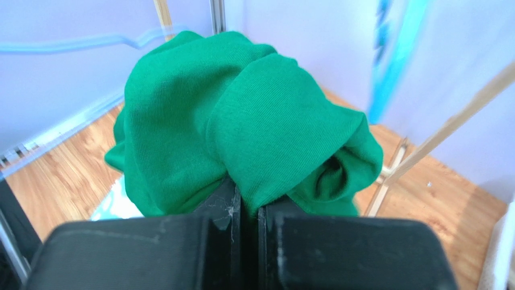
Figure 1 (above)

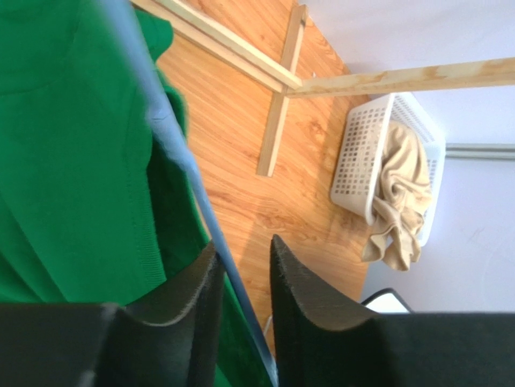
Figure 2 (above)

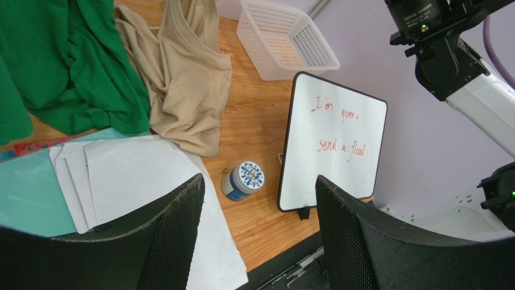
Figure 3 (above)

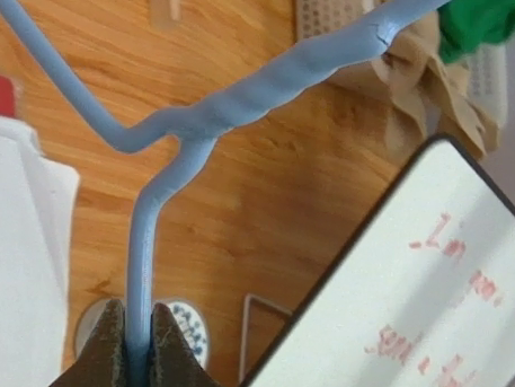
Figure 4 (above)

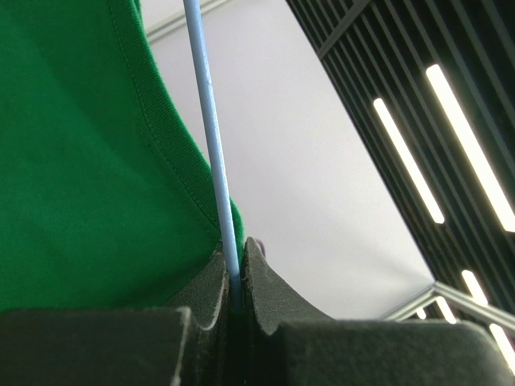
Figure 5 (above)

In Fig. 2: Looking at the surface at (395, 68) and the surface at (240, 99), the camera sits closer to the surface at (240, 99).
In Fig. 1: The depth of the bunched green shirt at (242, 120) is 0.099 m.
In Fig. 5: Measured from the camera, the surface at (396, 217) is 1.058 m away.
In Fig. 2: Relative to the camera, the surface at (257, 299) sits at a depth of 0.569 m.
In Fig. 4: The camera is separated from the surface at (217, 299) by 0.628 m.
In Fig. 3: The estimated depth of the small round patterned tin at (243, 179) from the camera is 0.495 m.
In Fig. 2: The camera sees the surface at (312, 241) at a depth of 0.668 m.
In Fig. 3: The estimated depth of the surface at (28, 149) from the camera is 0.350 m.
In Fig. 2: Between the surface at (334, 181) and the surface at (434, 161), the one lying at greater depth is the surface at (434, 161).
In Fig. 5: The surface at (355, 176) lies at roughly 1.023 m from the camera.
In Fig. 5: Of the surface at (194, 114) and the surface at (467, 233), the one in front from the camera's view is the surface at (194, 114).
